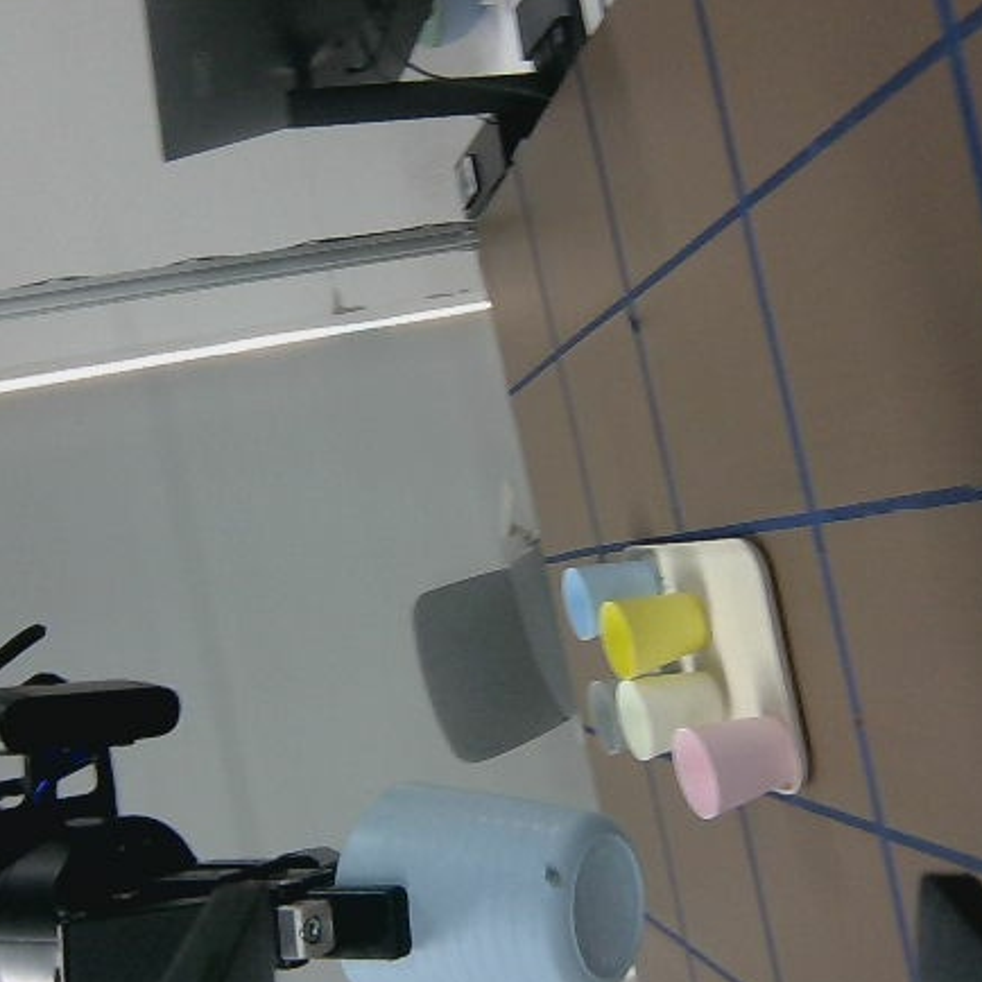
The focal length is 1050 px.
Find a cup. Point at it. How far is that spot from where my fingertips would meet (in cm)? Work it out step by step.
Where the fingertips would meet: pixel (586, 901), depth ≈ 16.0 cm
Cup: pixel (734, 761), depth ≈ 84.9 cm
Ahead = object depth - fingertip depth = 84.9 - 16.0 = 68.9 cm
Right of the fingertips ≈ 16.9 cm
Down from the fingertips ≈ 13.5 cm
Distance = sqrt(ahead^2 + right^2 + down^2) = sqrt(68.9^2 + 16.9^2 + 13.5^2) = 72.2 cm
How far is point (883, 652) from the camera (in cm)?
73.0
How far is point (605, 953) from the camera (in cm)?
32.6
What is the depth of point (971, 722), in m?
0.65
